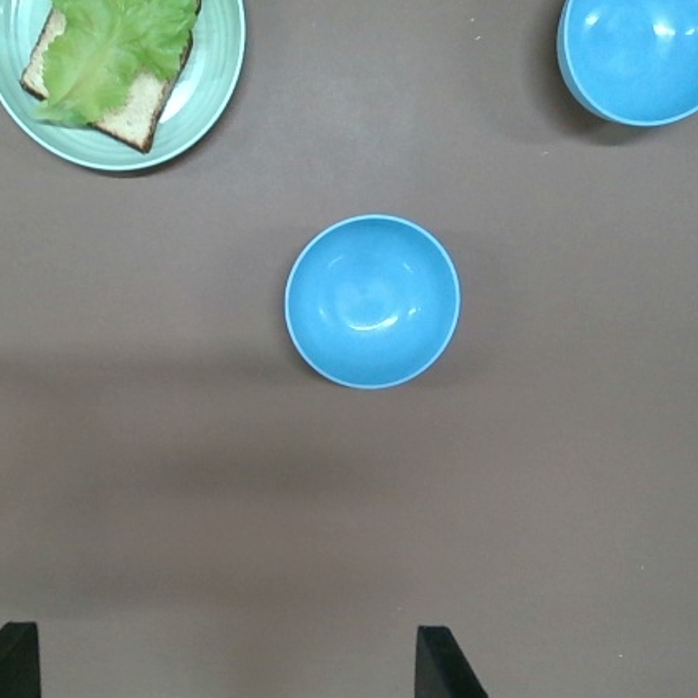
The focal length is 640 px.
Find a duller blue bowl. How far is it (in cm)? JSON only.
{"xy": [373, 284], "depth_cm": 52.5}
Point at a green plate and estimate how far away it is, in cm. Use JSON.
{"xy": [10, 20], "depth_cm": 47.9}
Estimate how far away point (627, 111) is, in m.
0.476
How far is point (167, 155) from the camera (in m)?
0.493
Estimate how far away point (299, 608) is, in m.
0.619
